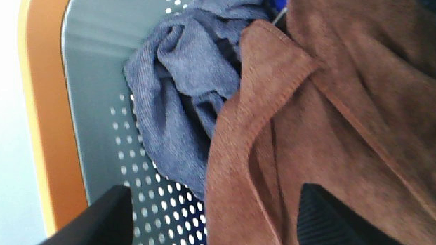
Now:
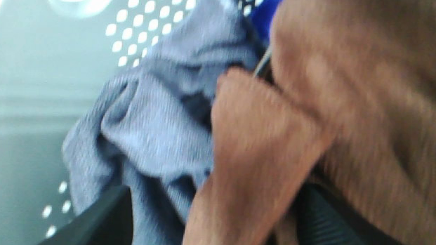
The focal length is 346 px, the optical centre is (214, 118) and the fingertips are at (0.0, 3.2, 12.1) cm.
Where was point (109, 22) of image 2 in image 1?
out of view
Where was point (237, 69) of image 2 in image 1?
[262, 19]
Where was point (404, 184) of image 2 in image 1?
[364, 94]
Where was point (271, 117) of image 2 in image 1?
[282, 49]
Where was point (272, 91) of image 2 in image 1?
[284, 34]
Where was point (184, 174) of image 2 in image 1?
[207, 100]
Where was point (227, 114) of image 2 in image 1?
[254, 46]
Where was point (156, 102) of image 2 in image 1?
[198, 40]
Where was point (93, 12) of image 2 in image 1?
out of view
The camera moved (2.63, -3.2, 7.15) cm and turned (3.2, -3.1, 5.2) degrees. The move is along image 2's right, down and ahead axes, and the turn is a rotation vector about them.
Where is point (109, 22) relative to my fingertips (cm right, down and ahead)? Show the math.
In image 1: out of view, so can't triangulate
Depth ≈ 16.8 cm
Right of the camera = (x − centre x) × depth / focal length = (109 − 214) × 16.8 / 346 = -5.1 cm
Down from the camera = (y − centre y) × depth / focal length = (22 − 118) × 16.8 / 346 = -4.7 cm
Offset = (right, down, depth) − fingertips = (-5.1, -4.7, 16.8) − (0.0, 3.2, 12.1) = (-5.1, -7.9, 4.7) cm
Between the fingers? no
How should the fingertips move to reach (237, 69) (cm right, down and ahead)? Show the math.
In image 1: (262, 19)
Lens distortion: small
Without the rotation = (262, 19) rotated by (-3.2, 3.1, -5.2) degrees = (272, 34)
Shift in x = 272 − 237 = 35 px
Pixels from centre = 272 − 214 = 58 px
Depth = (focal length × move right − pixels from centre × move ahead) / shift = (346 × 2.63 − 58 × 7.15) / 35 = (909.98 − 414.7) / 35 = 495.28 / 35 = 14.2 cm
Right of the camera = (x − centre x) × depth / focal length = (237 − 214) × 14.2 / 346 = 0.9 cm
Down from the camera = (y − centre y) × depth / focal length = (69 − 118) × 14.2 / 346 = -2.0 cm
Offset = (right, down, depth) − fingertips = (0.9, -2.0, 14.2) − (0.0, 3.2, 12.1) = (0.9, -5.2, 2.1) cm
Between the fingers? no
